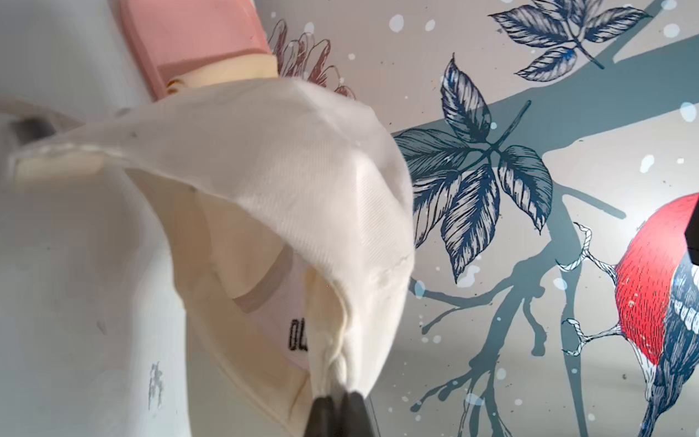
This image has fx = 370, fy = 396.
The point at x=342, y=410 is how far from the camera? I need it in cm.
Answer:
about 8.9 cm
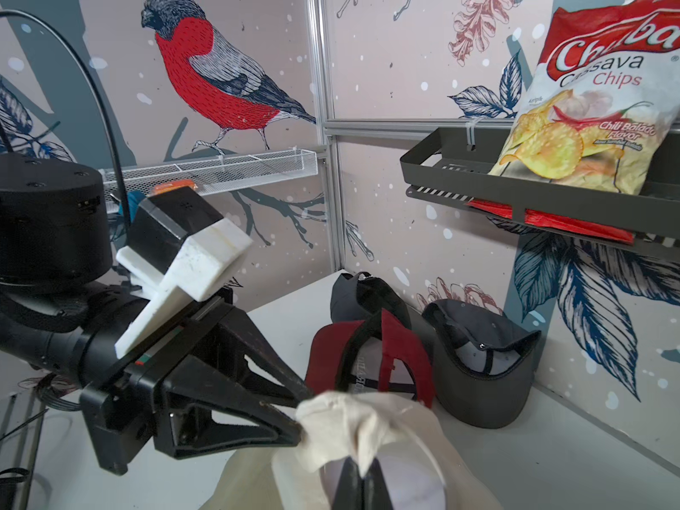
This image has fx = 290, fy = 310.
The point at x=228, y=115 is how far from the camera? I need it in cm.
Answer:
about 69.7 cm
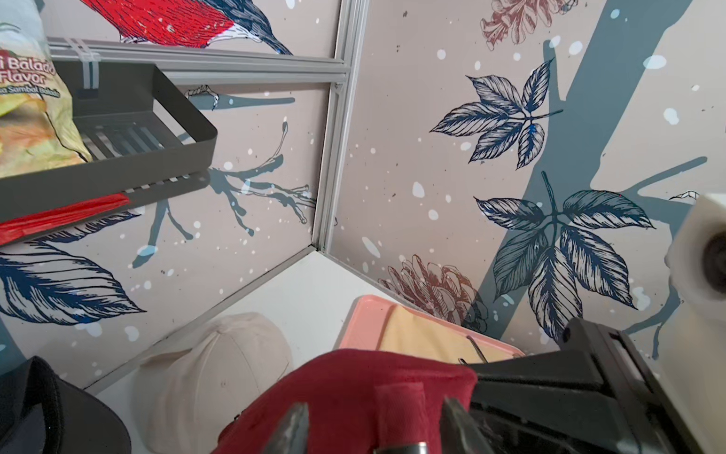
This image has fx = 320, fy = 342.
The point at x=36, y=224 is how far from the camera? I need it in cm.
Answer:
about 24.2 cm
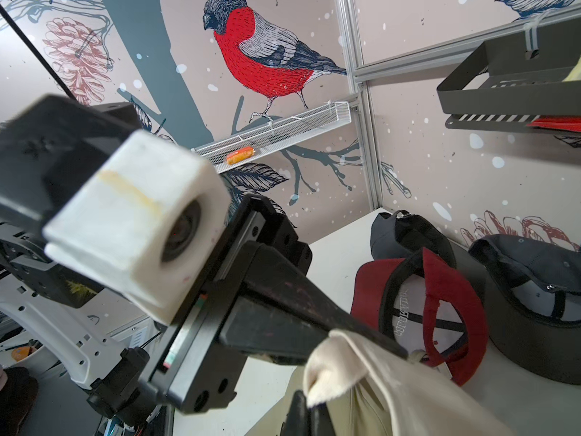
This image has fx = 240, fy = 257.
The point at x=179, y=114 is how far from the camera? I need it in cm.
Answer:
about 65.0 cm
